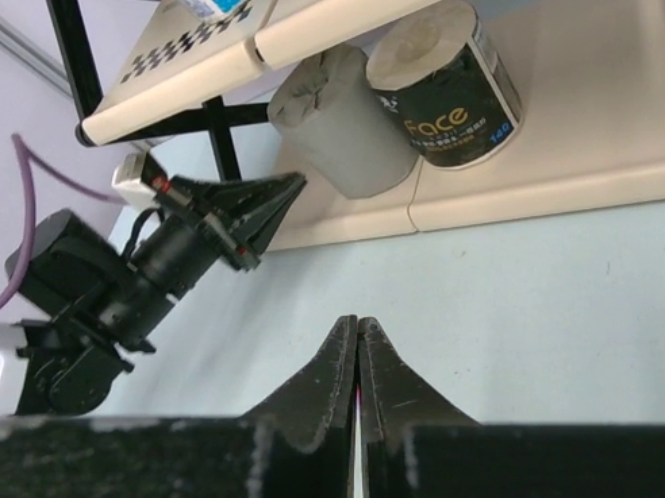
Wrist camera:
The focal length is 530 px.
Seen from the camera, which is farther off, point (x=281, y=231) or the grey roll at pixel (x=334, y=123)? Answer: point (x=281, y=231)
Please give distance of point (x=176, y=289) from the grey roll at pixel (x=334, y=123). Measure in cm. Leave out the unit. Answer: 20.1
Quick one: how much further out is the shelf at pixel (x=565, y=177) than point (x=358, y=19), in cm? Leave out the unit. Answer: 9.3
Depth estimate for point (x=385, y=429), please. Measure in cm. Leave out the unit. Answer: 7.0
Between the shelf at pixel (x=565, y=177) and point (x=385, y=429), what's the distance, in cm? Leave out the unit. Answer: 37.4
